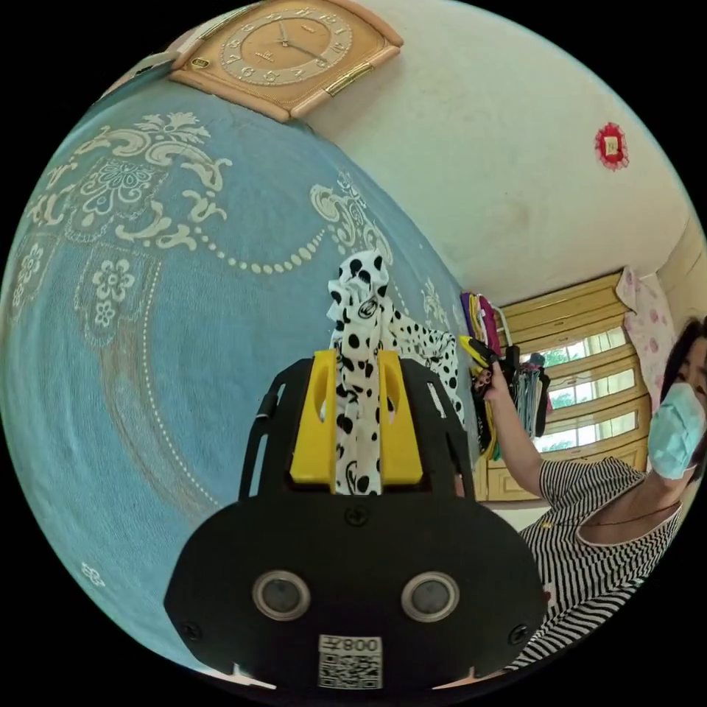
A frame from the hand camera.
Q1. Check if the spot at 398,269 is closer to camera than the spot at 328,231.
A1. no

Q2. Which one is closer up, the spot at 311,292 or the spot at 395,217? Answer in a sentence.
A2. I'd say the spot at 311,292.

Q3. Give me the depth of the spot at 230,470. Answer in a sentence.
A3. It's 4.2 inches away.

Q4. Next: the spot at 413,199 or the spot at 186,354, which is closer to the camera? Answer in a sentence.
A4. The nearer one is the spot at 186,354.

